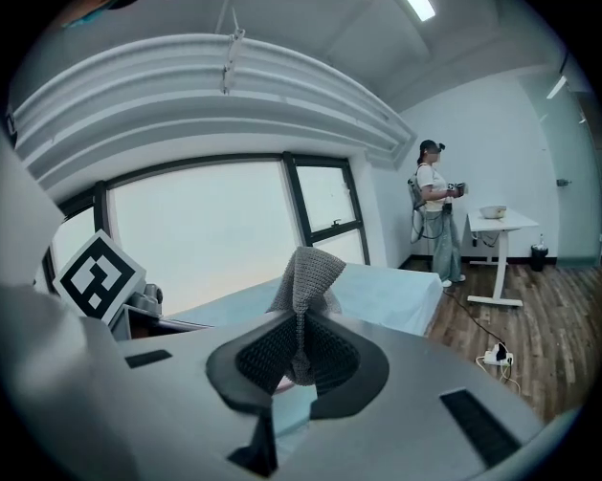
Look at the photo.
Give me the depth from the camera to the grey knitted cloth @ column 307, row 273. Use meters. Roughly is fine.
0.11 m

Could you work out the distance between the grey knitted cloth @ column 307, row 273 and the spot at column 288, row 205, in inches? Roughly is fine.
53 in

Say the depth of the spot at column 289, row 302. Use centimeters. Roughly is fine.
10 cm

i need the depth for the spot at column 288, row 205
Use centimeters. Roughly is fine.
140 cm

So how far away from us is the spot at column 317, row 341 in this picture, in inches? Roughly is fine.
3 in

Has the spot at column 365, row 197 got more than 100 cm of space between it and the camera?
yes

